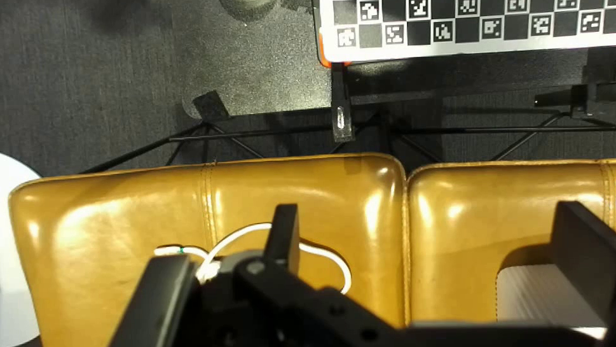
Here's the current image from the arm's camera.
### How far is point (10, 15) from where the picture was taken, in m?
1.339 metres.

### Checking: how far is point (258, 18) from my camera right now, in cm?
48.6 centimetres.

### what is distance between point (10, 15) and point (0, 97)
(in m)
0.228 metres.

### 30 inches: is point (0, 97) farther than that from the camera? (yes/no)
Yes.

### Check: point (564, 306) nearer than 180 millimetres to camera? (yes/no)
No.

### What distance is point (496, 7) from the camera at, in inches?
15.3 inches.

